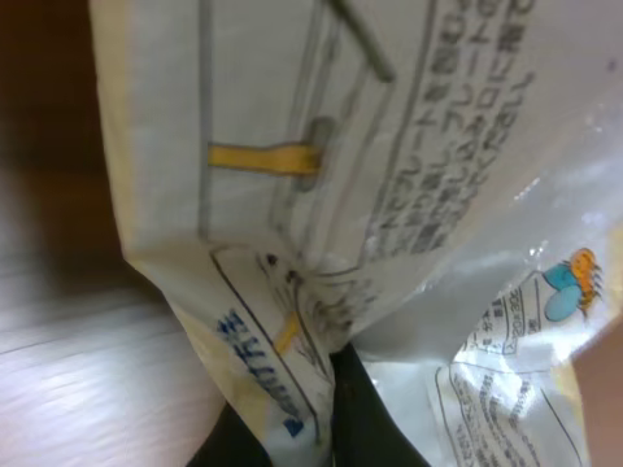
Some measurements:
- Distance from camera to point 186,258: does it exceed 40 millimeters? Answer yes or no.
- Yes.
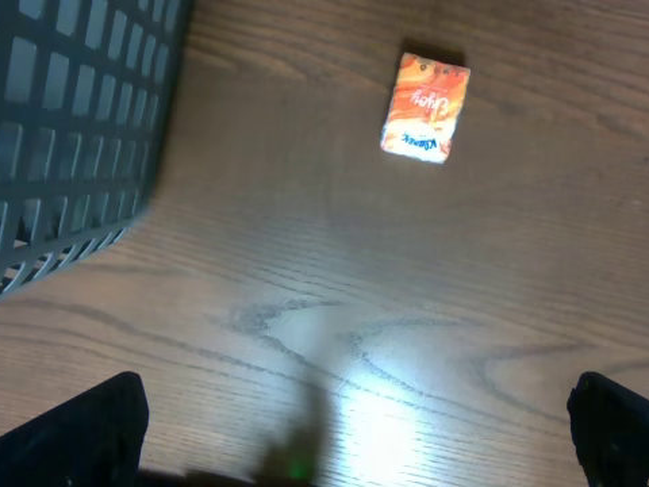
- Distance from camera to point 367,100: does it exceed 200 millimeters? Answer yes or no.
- Yes.
